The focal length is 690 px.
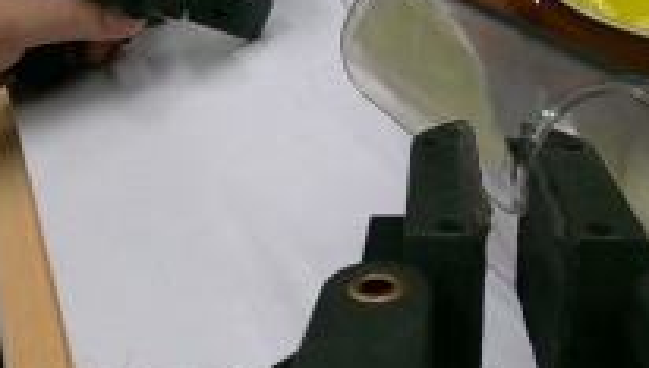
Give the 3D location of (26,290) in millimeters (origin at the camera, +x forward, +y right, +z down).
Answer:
(318, -124, 45)

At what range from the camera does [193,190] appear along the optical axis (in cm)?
29.8

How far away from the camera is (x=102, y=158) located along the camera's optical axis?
1.129ft

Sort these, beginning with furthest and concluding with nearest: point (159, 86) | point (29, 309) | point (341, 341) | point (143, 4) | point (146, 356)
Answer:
point (159, 86)
point (143, 4)
point (29, 309)
point (146, 356)
point (341, 341)

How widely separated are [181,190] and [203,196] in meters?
0.015

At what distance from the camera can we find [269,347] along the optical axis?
0.218 meters

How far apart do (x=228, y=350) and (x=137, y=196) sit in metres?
0.109

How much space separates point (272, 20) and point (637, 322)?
352mm

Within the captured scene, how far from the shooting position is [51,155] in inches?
14.30

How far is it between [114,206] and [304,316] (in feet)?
0.405

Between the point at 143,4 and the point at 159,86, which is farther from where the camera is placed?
the point at 159,86

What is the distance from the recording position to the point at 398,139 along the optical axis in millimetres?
271

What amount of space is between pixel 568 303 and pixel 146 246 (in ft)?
0.740

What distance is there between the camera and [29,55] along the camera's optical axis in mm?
416

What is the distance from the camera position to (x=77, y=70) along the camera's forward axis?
17.08 inches

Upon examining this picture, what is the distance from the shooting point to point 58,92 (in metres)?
0.419

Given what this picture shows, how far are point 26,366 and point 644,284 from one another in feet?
0.859

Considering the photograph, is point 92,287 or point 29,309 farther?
point 29,309

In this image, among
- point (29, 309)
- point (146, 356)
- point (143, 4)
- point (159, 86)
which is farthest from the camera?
point (159, 86)

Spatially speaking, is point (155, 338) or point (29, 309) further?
point (29, 309)

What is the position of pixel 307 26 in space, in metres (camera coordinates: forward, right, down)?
(0.376, -0.008, -0.086)

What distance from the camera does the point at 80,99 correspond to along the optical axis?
40.3cm

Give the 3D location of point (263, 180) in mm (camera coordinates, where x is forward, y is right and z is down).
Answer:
(285, -23, -2)
